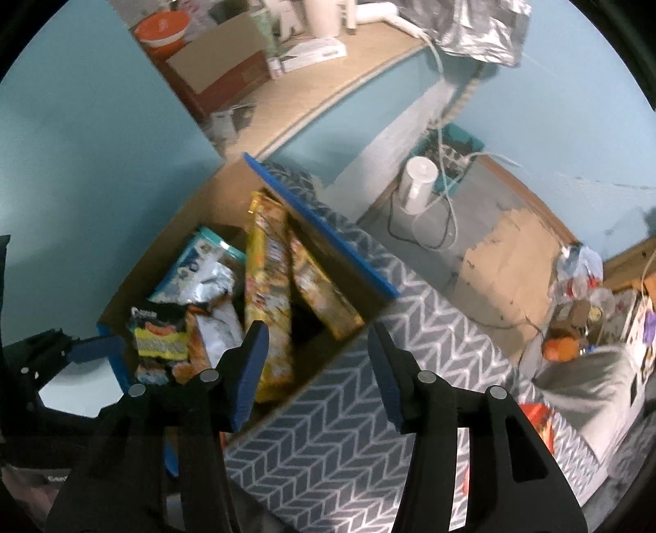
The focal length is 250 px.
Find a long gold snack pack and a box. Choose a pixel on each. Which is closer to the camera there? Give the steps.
Long gold snack pack: at (267, 250), depth ≈ 24.5 cm
Box: at (224, 65), depth ≈ 28.3 cm
Comparison: 24.5 < 28.3
Answer: long gold snack pack
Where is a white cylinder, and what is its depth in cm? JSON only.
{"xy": [420, 174], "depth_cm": 80.1}
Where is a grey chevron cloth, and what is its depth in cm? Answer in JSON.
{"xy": [326, 463], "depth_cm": 24.7}
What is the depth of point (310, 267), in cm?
28.0
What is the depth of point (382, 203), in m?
1.059
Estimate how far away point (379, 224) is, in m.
1.039
